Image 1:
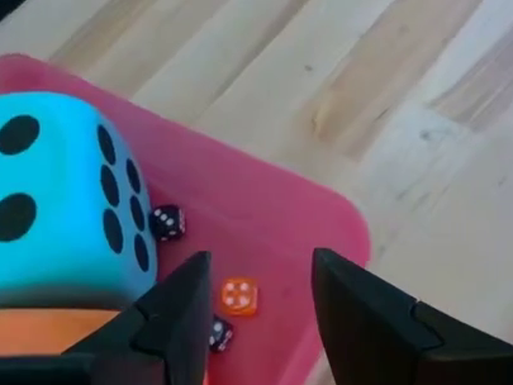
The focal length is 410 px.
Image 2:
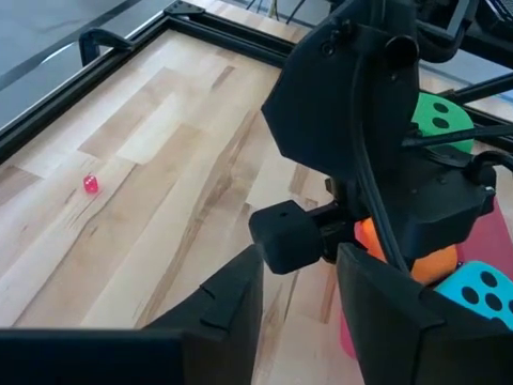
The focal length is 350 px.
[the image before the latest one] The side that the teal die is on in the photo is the left.
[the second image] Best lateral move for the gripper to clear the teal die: left.
